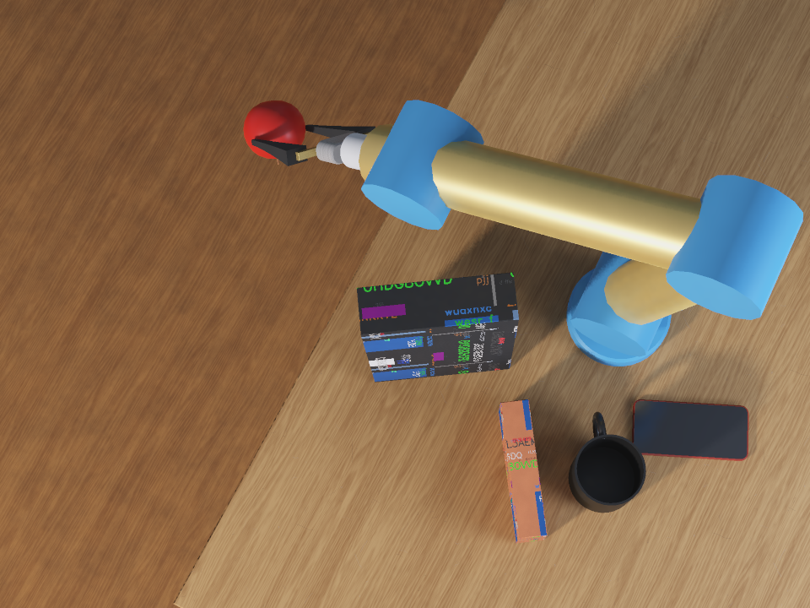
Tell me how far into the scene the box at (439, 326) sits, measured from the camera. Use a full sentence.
The distance between the lens and the box at (439, 326) is 5.4 ft.
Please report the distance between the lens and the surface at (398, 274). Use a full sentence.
From where the picture was taken, the surface at (398, 274) is about 6.5 ft away.
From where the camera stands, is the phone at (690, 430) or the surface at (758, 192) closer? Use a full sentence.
When the phone at (690, 430) and the surface at (758, 192) are compared by distance to the camera, the closer is the surface at (758, 192).
